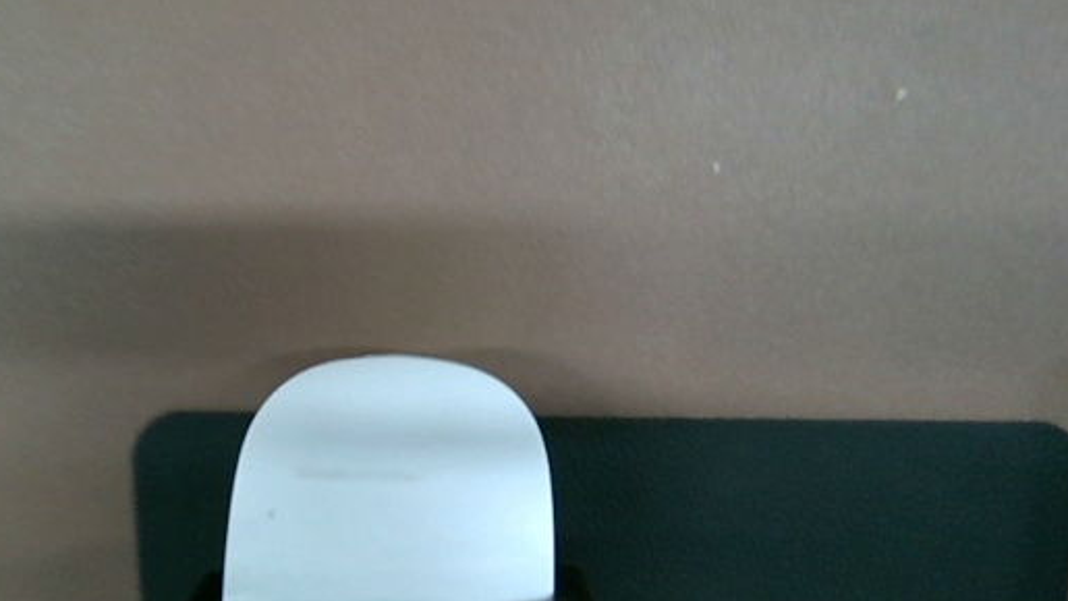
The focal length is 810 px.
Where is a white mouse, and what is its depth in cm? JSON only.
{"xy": [390, 477], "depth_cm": 14.6}
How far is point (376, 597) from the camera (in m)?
0.143
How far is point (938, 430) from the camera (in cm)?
17.4
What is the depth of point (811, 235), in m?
0.169
